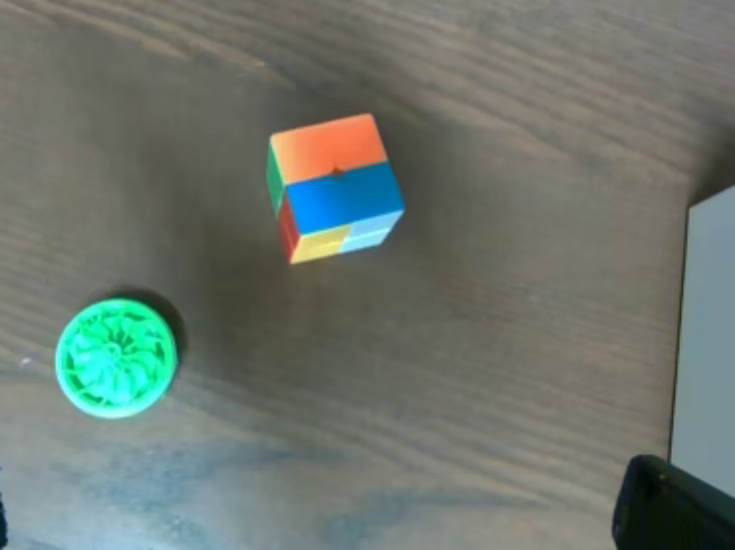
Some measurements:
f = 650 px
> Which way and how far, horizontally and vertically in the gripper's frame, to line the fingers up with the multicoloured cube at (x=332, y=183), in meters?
Move 0.014 meters to the right and 0.022 meters down.
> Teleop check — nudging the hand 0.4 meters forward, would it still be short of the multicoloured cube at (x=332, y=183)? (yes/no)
No.
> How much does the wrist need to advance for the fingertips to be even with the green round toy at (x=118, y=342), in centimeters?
16.7 centimeters in the pointing direction.
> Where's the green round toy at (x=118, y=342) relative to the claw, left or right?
Going by the photo, left.
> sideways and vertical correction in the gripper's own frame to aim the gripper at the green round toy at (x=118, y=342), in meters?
The alignment correction needed for the green round toy at (x=118, y=342) in the gripper's own frame is 0.080 meters to the left and 0.084 meters down.
